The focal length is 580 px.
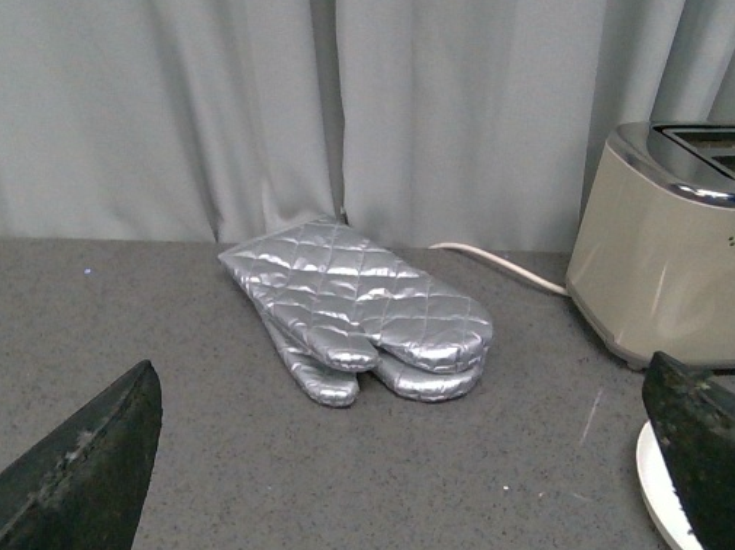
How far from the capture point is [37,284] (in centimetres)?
58.9

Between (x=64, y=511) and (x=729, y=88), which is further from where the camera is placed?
(x=729, y=88)

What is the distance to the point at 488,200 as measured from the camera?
2.170 feet

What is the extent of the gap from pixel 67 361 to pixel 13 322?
0.297 feet

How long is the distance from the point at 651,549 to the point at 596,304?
0.737ft

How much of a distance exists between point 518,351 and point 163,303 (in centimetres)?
34.9

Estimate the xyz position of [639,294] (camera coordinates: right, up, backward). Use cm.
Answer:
(22.7, -1.6, -49.6)

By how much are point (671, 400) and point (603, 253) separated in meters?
0.471

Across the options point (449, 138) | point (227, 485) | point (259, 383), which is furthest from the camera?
point (449, 138)

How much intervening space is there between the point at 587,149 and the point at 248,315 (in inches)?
15.60

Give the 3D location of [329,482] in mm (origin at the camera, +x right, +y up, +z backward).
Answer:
(-27, -147, -411)

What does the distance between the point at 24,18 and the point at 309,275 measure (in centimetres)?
37.0

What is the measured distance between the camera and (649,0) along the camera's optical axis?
546mm

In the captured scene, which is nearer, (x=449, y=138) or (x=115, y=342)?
(x=115, y=342)

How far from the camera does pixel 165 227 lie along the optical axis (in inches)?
26.39

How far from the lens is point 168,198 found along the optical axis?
2.129ft

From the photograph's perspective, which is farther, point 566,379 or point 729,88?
point 729,88

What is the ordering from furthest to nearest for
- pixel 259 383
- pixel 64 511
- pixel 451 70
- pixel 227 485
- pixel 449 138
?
pixel 449 138
pixel 451 70
pixel 259 383
pixel 227 485
pixel 64 511

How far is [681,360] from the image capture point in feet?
1.674

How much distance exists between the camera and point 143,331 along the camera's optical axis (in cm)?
54.0

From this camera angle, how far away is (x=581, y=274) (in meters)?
0.572

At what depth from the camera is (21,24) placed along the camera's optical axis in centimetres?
53.8

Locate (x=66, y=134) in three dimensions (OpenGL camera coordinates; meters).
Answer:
(-0.322, 0.150, -0.602)
